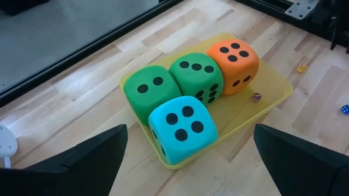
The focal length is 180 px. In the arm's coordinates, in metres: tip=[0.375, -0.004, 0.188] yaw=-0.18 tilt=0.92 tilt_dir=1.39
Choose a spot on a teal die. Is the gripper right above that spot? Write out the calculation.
Teal die: at (183, 125)
Going straight down, the gripper lands at: (183, 180)
Gap right in the image ≈ -0.002 m
Gap up in the image ≈ 0.056 m
Image right, in the arm's axes = (cos(yaw), sin(yaw)) = (cos(-0.18), sin(-0.18)) = (0.984, -0.179)
Image up, in the arm's axes = (-sin(yaw), cos(yaw)) = (0.179, 0.984)
Move = gap right × image right + gap up × image up = -0.002 × (0.984, -0.179) + 0.056 × (0.179, 0.984) = (0.008, 0.055) m
New position = tip + move = (0.375, -0.004) + (0.008, 0.055) = (0.383, 0.051) m
Length of the move = √(0.008² + 0.055²) = 0.056 m
Lined up (within 0.02 m)? 0.056 ≥ 0.02, so no
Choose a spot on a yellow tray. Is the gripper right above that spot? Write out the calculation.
Yellow tray: at (275, 93)
Going straight down, the gripper lands at: (183, 180)
Gap right in the image ≈ 0.197 m
Gap up in the image ≈ 0.166 m
Image right, in the arm's axes = (cos(yaw), sin(yaw)) = (cos(-0.18), sin(-0.18)) = (0.984, -0.179)
Image up, in the arm's axes = (-sin(yaw), cos(yaw)) = (0.179, 0.984)
Move = gap right × image right + gap up × image up = 0.197 × (0.984, -0.179) + 0.166 × (0.179, 0.984) = (0.224, 0.128) m
New position = tip + move = (0.375, -0.004) + (0.224, 0.128) = (0.599, 0.124) m
Length of the move = √(0.224² + 0.128²) = 0.258 m
Lined up (within 0.02 m)? 0.258 ≥ 0.02, so no
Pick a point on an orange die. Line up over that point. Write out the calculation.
Orange die: at (234, 57)
Going straight down, the gripper lands at: (183, 180)
Gap right in the image ≈ 0.093 m
Gap up in the image ≈ 0.188 m
Image right, in the arm's axes = (cos(yaw), sin(yaw)) = (cos(-0.18), sin(-0.18)) = (0.984, -0.179)
Image up, in the arm's axes = (-sin(yaw), cos(yaw)) = (0.179, 0.984)
Move = gap right × image right + gap up × image up = 0.093 × (0.984, -0.179) + 0.188 × (0.179, 0.984) = (0.125, 0.168) m
New position = tip + move = (0.375, -0.004) + (0.125, 0.168) = (0.500, 0.164) m
Length of the move = √(0.125² + 0.168²) = 0.209 m
Lined up already (within 0.02 m)? 0.209 ≥ 0.02, so no
